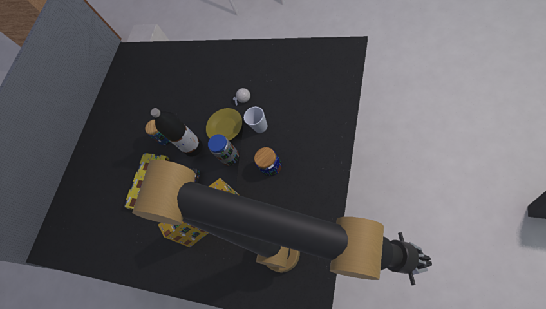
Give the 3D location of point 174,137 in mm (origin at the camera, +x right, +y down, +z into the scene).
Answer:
(-381, -66, 1441)

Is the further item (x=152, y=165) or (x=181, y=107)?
(x=181, y=107)

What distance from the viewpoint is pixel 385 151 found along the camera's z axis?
7.183ft

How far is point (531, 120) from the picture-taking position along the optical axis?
2.037m

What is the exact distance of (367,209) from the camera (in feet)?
6.827

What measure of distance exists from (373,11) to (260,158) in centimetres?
177.9

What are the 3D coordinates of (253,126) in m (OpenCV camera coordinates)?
(-0.079, -0.112, 1.487)

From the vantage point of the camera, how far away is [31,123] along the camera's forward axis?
1.587m

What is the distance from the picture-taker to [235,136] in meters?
1.557

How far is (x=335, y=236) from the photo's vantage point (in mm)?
737

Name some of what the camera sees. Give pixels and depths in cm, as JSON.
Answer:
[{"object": "jar", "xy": [268, 161], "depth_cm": 138.3}, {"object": "plate", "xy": [224, 123], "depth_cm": 162.0}, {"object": "ball", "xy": [243, 95], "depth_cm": 159.2}, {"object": "cup", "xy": [255, 118], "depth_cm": 155.7}]

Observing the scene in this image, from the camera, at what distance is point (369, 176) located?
84.91 inches

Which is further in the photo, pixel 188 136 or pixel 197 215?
pixel 188 136

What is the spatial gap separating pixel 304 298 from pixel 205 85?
1036mm

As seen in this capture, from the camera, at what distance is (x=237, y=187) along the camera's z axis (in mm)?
1484

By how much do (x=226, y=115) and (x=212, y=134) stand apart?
10.5 cm

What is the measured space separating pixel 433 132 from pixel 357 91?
0.884 meters

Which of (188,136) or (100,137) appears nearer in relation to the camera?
(188,136)
